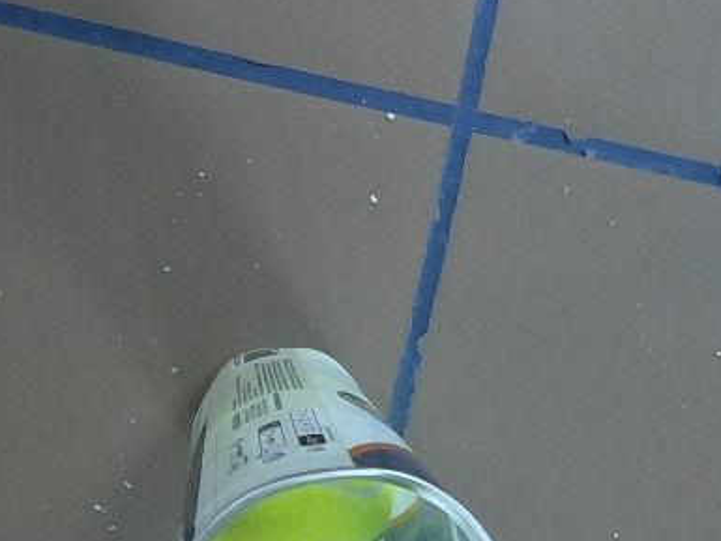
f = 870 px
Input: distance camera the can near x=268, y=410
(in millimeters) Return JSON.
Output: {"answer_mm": 252}
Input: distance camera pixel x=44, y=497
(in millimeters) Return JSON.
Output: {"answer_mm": 381}
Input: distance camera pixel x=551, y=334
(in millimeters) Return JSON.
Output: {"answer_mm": 410}
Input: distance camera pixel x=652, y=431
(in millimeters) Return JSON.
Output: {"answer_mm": 421}
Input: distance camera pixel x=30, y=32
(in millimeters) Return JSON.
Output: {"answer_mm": 367}
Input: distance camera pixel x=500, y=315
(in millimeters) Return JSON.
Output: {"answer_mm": 406}
